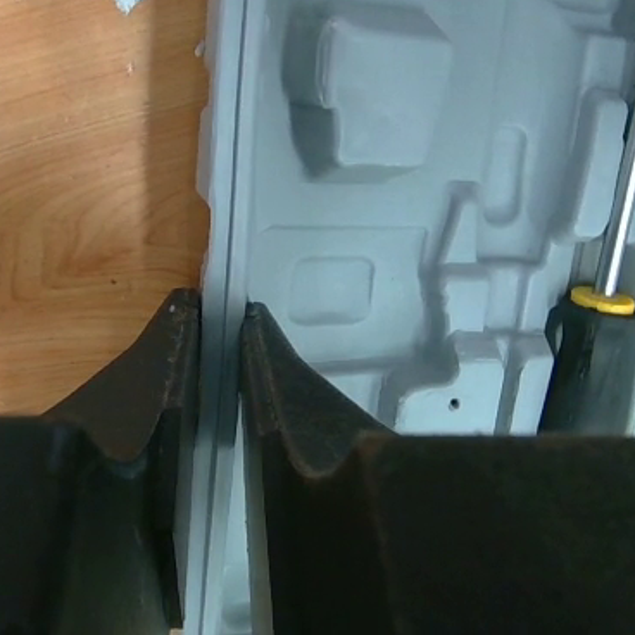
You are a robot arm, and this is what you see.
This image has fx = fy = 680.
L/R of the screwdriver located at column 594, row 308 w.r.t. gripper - Right.
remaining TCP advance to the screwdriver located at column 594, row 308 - 8 mm.
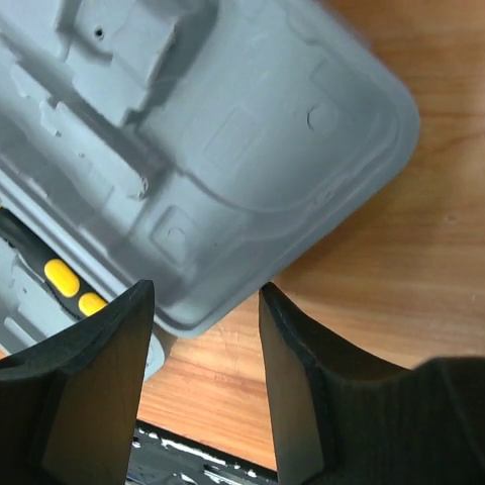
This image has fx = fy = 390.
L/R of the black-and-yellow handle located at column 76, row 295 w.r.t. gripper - Left.
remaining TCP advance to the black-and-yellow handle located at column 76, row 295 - 9 mm.
